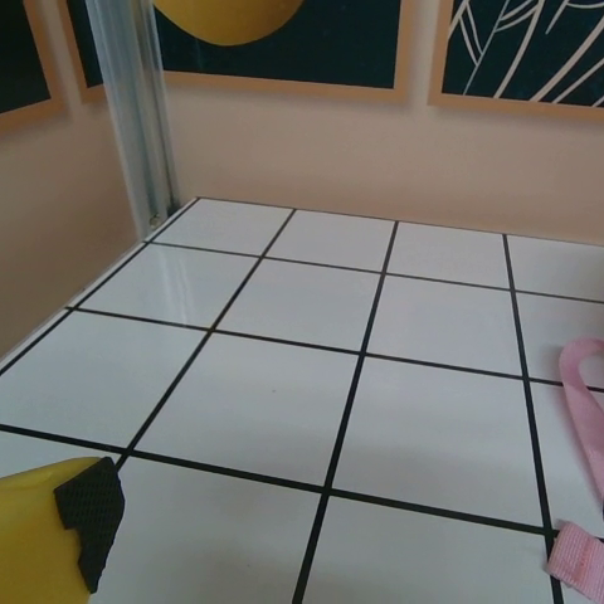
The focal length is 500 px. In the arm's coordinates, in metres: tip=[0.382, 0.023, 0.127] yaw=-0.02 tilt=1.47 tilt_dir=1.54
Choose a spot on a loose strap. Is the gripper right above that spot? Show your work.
Loose strap: pixel (592, 417)
Spot straight below the gripper: below the image
Error right in the image ≈ 0.134 m
Error up in the image ≈ 0.138 m
Image right, in the arm's axes = (cos(yaw), sin(yaw)) = (cos(-0.02), sin(-0.02)) = (1.000, -0.020)
Image up, in the arm's axes = (-sin(yaw), cos(yaw)) = (0.020, 1.000)
Move = error right * image right + error up * image up = 0.134 * (1.000, -0.020) + 0.138 * (0.020, 1.000) = (0.137, 0.135) m
New position = tip + move = (0.382, 0.023) + (0.137, 0.135) = (0.519, 0.158) m
Distance to move = sqrt(0.137^2 + 0.135^2) = 0.192 m
Lined up (within 0.02 m)? 0.192 >= 0.02, so no
